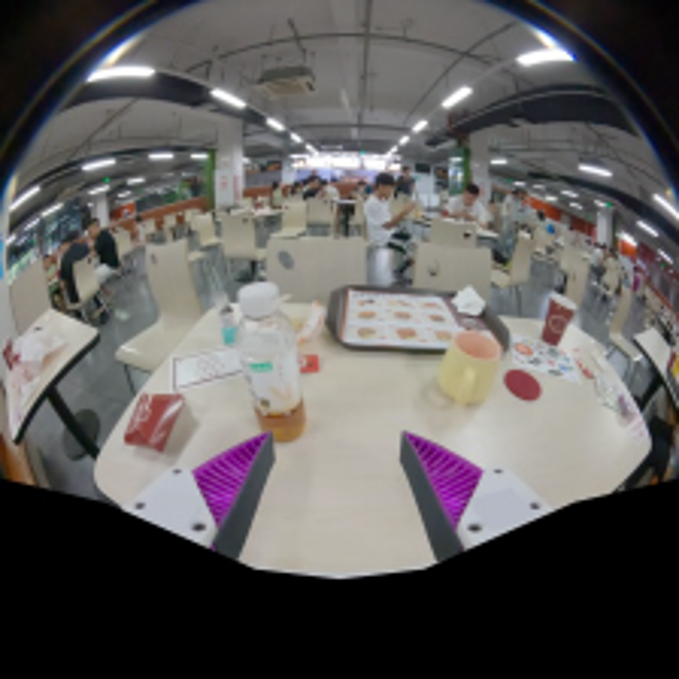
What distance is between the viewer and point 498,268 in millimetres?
2239

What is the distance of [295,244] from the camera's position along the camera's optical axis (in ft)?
2.835

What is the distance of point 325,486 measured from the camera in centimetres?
28.1

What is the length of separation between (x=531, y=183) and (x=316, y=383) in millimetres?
8922

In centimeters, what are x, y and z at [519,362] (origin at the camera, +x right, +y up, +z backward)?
(39.3, -5.1, -48.1)

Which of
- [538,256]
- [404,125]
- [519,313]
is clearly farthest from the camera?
[404,125]

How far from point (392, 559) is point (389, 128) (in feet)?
28.481

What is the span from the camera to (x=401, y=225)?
8.250ft

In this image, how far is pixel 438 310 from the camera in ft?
2.146

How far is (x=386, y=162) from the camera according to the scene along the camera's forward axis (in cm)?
661.3

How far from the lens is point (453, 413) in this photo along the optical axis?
1.233ft

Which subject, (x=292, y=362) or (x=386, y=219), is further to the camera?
(x=386, y=219)

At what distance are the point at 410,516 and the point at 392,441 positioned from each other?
0.381ft

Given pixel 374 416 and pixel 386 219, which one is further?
pixel 386 219

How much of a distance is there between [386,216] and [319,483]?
2584 millimetres

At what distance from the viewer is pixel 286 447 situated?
0.330 meters

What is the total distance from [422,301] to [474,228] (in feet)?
4.601

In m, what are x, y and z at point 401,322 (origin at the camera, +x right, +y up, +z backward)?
(0.142, 0.036, -0.598)

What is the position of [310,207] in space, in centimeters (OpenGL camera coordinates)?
(-43.5, 195.5, -360.6)

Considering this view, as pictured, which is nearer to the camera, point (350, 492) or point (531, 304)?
point (350, 492)

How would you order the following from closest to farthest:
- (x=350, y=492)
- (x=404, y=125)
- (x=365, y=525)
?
(x=365, y=525)
(x=350, y=492)
(x=404, y=125)

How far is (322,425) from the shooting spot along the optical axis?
0.363 m

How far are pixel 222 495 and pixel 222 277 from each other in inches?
157.40
